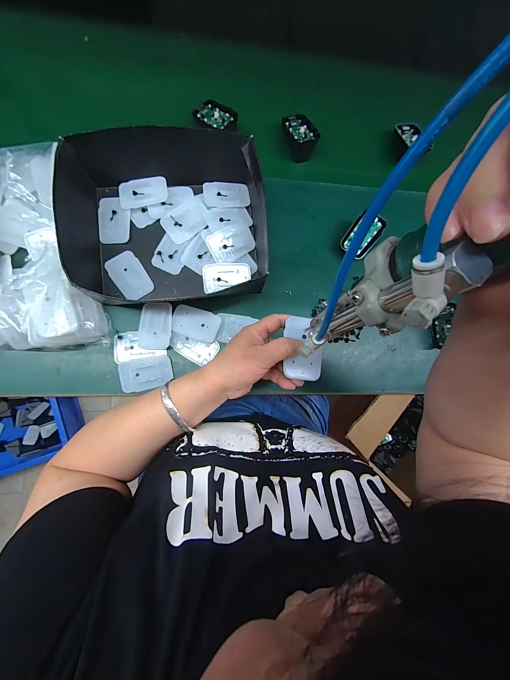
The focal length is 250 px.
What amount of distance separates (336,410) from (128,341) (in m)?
0.780

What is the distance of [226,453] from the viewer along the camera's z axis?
0.865 ft

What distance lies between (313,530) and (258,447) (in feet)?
0.321

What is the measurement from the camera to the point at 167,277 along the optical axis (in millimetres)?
366

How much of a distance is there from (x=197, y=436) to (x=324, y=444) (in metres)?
0.146

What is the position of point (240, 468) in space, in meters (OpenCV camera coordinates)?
(-0.015, 0.134, 0.258)

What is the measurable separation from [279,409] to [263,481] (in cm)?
16.9

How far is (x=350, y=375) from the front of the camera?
1.288 ft

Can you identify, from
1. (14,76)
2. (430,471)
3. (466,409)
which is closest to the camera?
(466,409)

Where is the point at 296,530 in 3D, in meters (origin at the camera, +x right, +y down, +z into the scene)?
(0.035, 0.164, 0.213)

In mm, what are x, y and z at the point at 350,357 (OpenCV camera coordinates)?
(150, 28, 392)

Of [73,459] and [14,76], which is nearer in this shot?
[73,459]

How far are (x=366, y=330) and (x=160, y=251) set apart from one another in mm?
340

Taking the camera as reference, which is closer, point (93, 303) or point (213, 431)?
point (213, 431)

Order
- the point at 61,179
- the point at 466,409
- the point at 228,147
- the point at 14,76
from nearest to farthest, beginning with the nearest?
the point at 466,409 → the point at 61,179 → the point at 228,147 → the point at 14,76

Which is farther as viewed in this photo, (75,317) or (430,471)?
(75,317)

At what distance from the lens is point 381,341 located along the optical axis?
0.402 meters

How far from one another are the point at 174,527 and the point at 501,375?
0.249 metres

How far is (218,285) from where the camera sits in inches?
14.59

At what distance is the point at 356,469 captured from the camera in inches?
10.14

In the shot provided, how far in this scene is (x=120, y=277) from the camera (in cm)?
35.6

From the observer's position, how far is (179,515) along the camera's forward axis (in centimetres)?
20.1

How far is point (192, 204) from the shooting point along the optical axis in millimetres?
370
